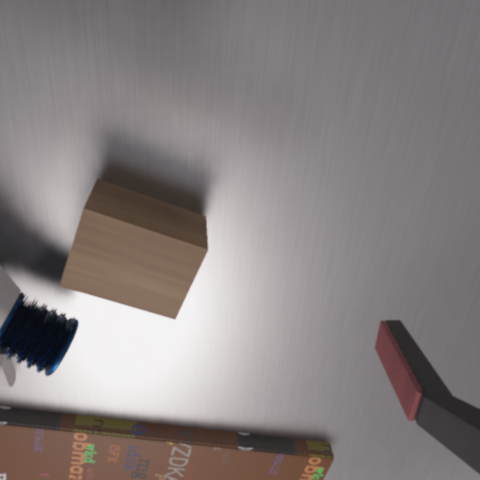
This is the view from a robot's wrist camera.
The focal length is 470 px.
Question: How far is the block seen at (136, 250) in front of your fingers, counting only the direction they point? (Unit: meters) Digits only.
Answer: 0.052

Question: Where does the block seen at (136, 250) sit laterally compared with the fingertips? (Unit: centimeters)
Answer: left: 1.6

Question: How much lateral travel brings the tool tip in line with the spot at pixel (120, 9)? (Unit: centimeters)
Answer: left: 1.8

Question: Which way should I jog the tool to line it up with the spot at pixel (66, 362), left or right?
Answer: left

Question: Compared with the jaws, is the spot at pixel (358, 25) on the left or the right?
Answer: right

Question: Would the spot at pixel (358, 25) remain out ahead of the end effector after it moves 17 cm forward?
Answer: no

